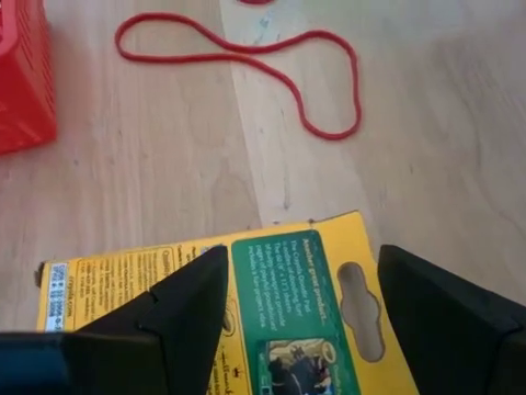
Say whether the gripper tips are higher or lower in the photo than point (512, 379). higher
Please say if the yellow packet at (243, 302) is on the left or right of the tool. left
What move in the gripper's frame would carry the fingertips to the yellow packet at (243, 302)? left: 1.9 cm, down: 2.2 cm, forward: 0.8 cm
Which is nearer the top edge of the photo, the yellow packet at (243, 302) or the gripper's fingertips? the gripper's fingertips
